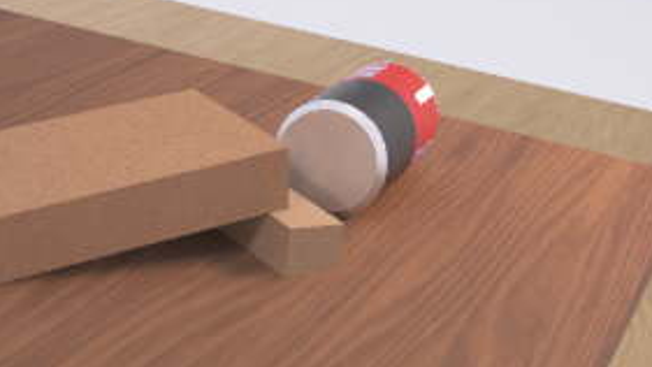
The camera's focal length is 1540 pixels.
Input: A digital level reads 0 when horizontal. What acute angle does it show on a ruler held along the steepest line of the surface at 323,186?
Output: Around 90 degrees.
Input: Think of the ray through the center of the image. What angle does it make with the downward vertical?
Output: Around 72 degrees.
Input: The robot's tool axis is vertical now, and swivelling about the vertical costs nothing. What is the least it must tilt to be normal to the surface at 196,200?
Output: Around 90 degrees.
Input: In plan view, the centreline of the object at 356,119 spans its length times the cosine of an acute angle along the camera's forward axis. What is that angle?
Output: Around 15 degrees.
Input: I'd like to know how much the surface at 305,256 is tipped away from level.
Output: Around 90 degrees.
